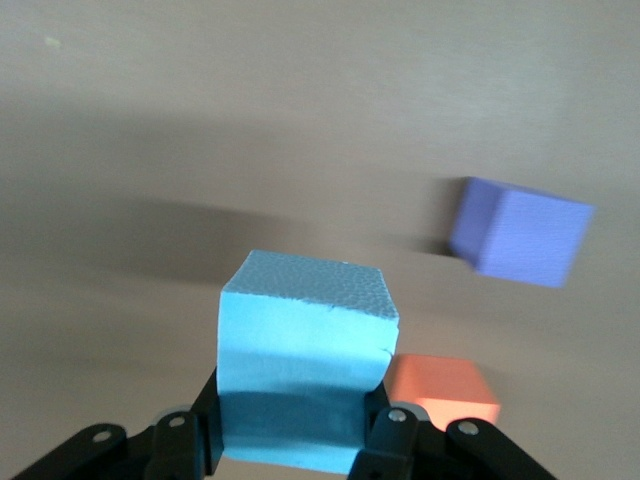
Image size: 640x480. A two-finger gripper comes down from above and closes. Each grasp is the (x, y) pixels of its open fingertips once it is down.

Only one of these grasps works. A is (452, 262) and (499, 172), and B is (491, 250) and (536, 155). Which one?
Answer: A

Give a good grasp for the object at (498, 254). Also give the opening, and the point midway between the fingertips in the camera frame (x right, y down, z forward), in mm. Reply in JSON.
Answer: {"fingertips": [[495, 282], [530, 169]], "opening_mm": 87, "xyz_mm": [139, -10, 281]}

